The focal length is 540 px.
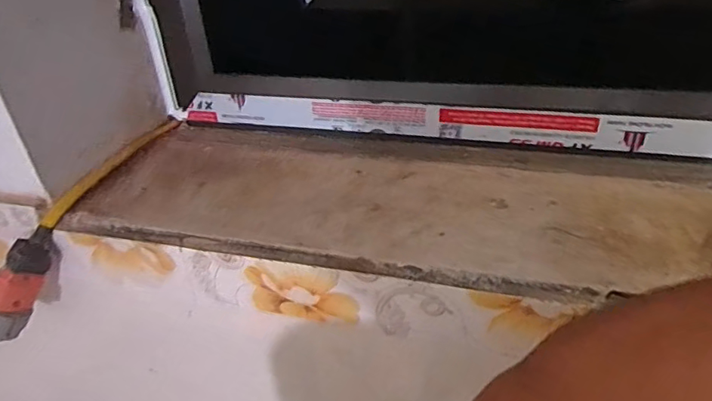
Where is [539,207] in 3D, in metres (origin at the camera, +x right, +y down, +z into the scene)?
(0.134, 0.005, 0.393)

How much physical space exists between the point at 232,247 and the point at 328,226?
6.9 centimetres

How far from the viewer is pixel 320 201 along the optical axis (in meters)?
0.415

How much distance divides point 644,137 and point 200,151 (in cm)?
38.3

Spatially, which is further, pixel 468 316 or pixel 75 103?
pixel 75 103

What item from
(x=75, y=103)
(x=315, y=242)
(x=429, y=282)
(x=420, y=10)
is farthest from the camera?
(x=420, y=10)

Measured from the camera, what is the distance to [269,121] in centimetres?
51.9

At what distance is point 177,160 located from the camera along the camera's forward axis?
49.0 cm

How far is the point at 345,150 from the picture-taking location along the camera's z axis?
19.15 inches

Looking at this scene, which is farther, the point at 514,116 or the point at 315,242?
the point at 514,116

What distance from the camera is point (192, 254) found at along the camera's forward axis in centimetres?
37.9

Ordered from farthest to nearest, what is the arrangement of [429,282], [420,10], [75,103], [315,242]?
[420,10] → [75,103] → [315,242] → [429,282]

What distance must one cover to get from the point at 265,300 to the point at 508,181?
209 millimetres

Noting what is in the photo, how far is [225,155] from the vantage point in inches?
19.34

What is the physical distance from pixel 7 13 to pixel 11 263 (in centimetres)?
18.8

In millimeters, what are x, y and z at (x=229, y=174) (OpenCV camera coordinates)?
(-109, -22, 459)

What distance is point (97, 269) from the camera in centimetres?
41.6

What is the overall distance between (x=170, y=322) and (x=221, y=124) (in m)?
0.204

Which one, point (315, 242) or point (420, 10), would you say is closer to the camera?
point (315, 242)

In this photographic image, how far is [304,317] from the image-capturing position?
0.383m

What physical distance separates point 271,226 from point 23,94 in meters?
0.195

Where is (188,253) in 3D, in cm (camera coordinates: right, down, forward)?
(-11.9, 3.8, 37.9)

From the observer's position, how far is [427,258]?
1.148 feet
